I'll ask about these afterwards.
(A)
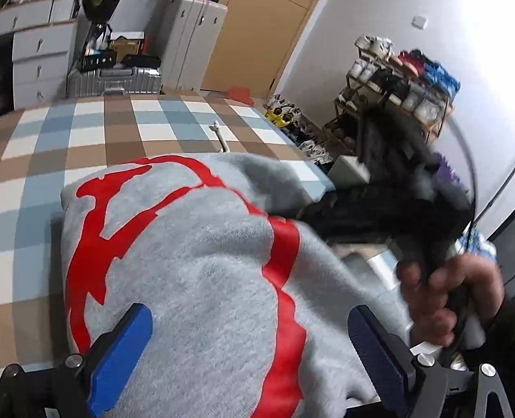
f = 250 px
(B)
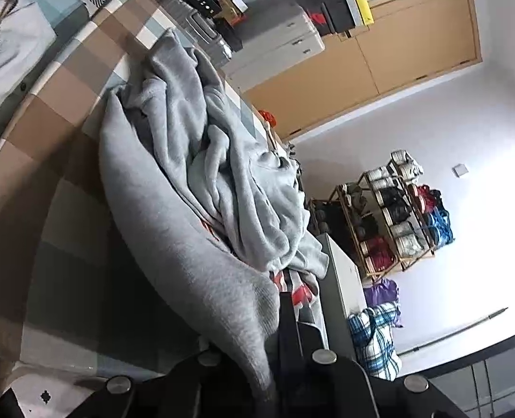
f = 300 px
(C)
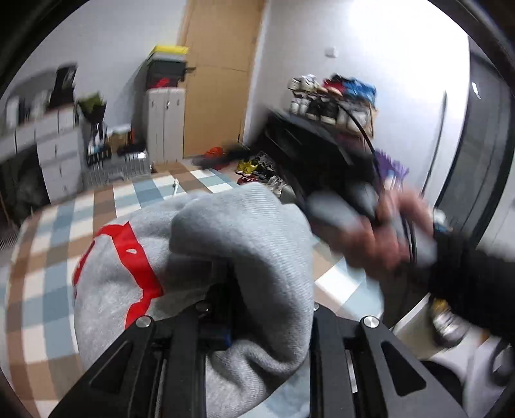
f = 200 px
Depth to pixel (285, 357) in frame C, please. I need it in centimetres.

around 6.5 centimeters

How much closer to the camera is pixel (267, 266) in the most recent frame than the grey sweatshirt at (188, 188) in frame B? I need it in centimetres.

25.4 centimeters

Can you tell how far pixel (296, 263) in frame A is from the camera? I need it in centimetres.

around 15.8 centimeters

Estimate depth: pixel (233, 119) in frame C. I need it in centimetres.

around 194.3 centimeters

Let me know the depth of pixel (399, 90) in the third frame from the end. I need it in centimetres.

around 112.7 centimeters

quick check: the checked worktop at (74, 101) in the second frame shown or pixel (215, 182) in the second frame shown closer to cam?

the checked worktop at (74, 101) in the second frame shown

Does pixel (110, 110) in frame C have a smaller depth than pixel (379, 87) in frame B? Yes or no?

yes

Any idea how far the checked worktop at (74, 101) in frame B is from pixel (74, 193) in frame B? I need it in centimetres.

around 9.6 centimeters

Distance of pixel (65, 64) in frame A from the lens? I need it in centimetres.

around 82.2 centimeters

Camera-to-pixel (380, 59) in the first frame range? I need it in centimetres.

around 119.1 centimeters

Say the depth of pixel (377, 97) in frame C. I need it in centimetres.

around 101.2 centimeters

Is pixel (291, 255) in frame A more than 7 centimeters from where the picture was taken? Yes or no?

yes

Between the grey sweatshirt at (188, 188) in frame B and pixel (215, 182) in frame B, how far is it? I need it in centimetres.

around 2.9 centimeters

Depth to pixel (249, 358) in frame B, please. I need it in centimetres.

around 7.9 centimeters

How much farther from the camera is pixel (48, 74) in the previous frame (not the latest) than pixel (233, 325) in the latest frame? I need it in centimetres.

12.8 centimeters

